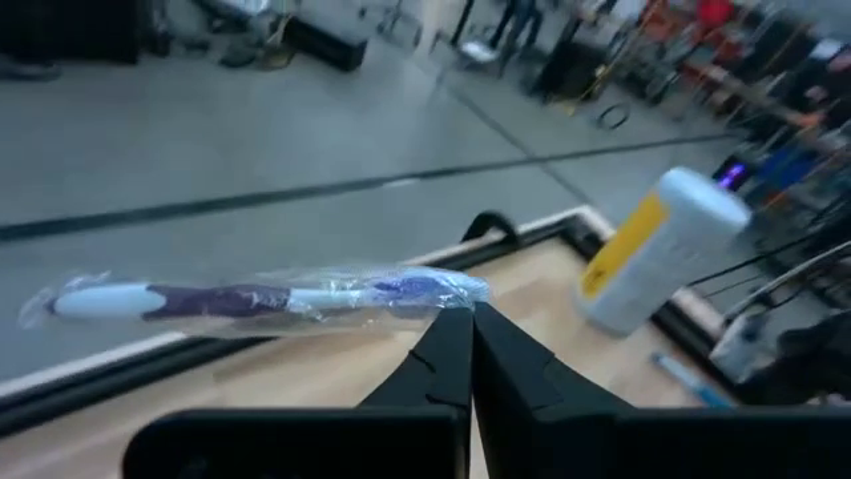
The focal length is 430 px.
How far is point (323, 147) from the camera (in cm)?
234.1
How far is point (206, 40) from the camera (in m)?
2.54
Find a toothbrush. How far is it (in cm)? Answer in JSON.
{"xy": [681, 373], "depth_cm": 57.9}
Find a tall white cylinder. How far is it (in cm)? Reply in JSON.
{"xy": [689, 218], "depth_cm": 48.6}
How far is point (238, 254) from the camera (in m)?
1.61
